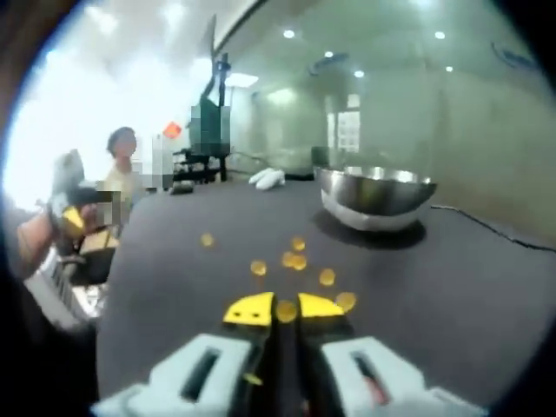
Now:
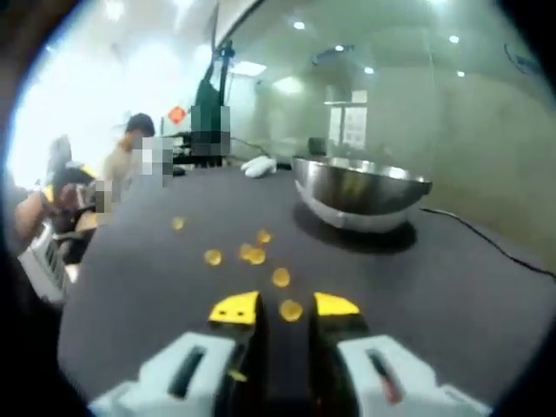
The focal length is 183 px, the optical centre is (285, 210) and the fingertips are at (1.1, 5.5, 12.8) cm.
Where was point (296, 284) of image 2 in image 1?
[338, 284]
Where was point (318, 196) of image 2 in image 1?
[344, 203]
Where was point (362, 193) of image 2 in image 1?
[379, 197]
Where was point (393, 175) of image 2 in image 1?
[402, 178]
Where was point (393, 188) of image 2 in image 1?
[405, 191]
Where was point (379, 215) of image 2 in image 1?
[395, 216]
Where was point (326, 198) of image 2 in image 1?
[350, 204]
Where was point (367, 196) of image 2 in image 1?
[384, 200]
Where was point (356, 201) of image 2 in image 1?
[375, 204]
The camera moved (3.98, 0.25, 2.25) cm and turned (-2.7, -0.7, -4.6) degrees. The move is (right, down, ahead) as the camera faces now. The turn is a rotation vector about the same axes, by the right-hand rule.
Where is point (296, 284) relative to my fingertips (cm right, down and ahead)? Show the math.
Same point in image 1: (338, 284)
Lens distortion: too large to triangulate
Estimated depth ≈ 14.6 cm
Right of the camera ≈ 1.0 cm
Down from the camera ≈ 6.3 cm
From the fingertips = (right, down, depth) − fingertips = (1.0, 6.3, 14.6) − (1.1, 5.5, 12.8) = (-0.1, 0.8, 1.8) cm
Between the fingers? no
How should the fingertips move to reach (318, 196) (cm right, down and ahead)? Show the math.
Same point in image 1: (344, 203)
Lens distortion: small
Without the rotation = (344, 203) rotated by (2.7, 0.7, 4.6) degrees = (347, 199)
Shift in x = 347 − 318 = 29 px
Pixels from centre = 347 − 285 = 62 px
Depth = (focal length × move right − pixels from centre × move ahead) ÷ shift = (183 × 3.98 − 62 × 2.25) ÷ 29 = (728.34 − 139.5) ÷ 29 = 588.84 ÷ 29 = 20.3 cm
Right of the camera = (x − centre x) × depth ÷ focal length = (318 − 285) × 20.3 ÷ 183 = 3.7 cm
Down from the camera = (y − centre y) × depth ÷ focal length = (196 − 210) × 20.3 ÷ 183 = -1.6 cm
From the fingertips = (right, down, depth) − fingertips = (3.7, -1.6, 20.3) − (1.1, 5.5, 12.8) = (2.6, -7.1, 7.5) cm
Between the fingers? no
